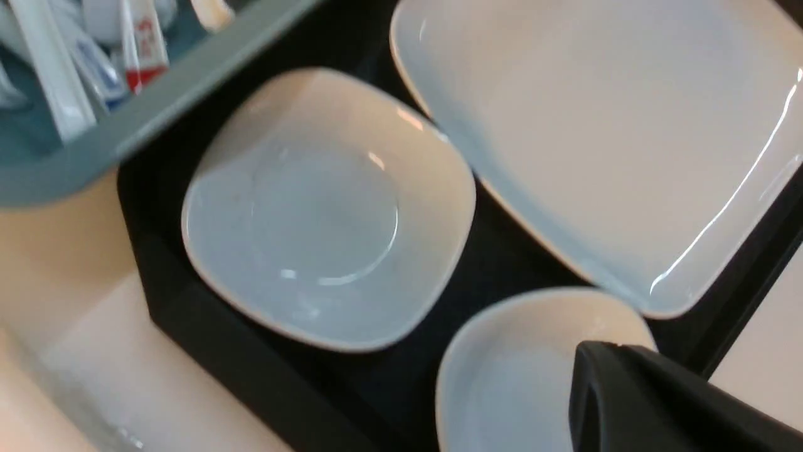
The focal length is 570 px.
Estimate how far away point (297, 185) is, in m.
0.28
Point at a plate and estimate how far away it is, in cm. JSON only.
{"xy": [503, 390], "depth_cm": 29.5}
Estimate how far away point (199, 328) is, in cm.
24.4
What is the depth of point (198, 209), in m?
0.25
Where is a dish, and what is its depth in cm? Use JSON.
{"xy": [327, 214], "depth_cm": 28.1}
